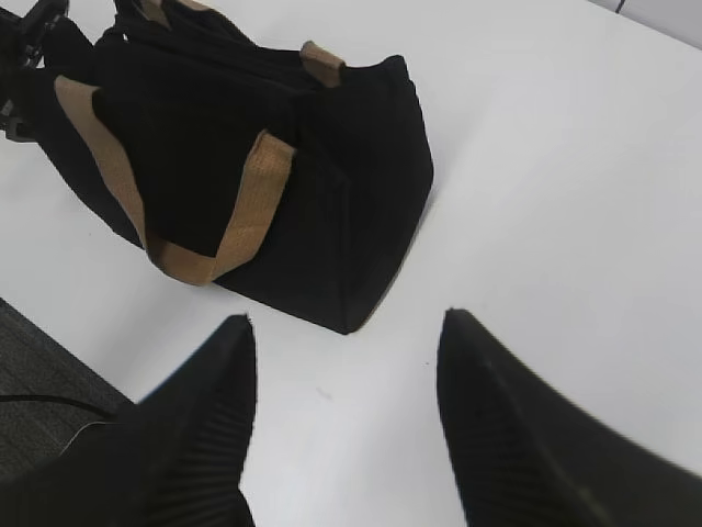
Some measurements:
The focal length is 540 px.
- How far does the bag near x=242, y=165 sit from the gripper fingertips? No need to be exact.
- 21 cm
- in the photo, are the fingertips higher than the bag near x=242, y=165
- no
